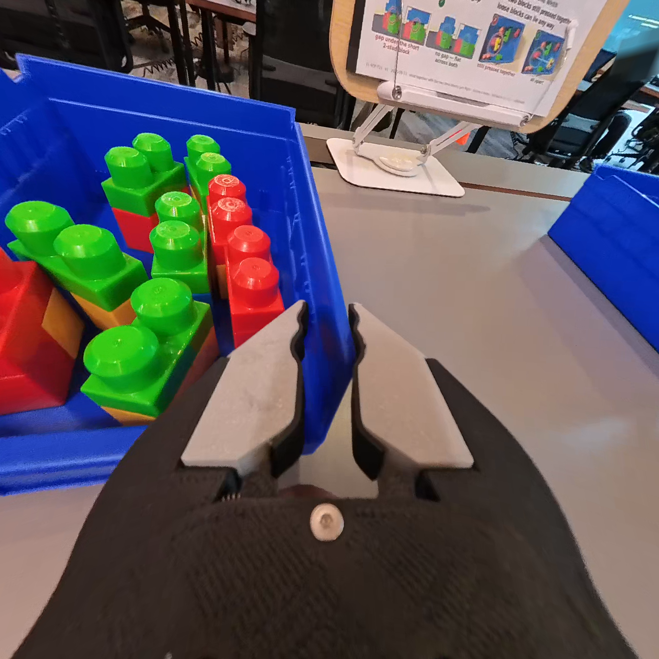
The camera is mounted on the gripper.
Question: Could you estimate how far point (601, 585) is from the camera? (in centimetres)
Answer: Roughly 16.9 centimetres

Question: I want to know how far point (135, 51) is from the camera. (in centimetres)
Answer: Roughly 259.4 centimetres

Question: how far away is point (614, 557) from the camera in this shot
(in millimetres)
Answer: Roughly 180 millimetres

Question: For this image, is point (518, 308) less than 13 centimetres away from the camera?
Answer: Nope

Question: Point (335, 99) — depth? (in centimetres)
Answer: Roughly 156.4 centimetres

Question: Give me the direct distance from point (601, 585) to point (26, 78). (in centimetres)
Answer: Roughly 52.9 centimetres

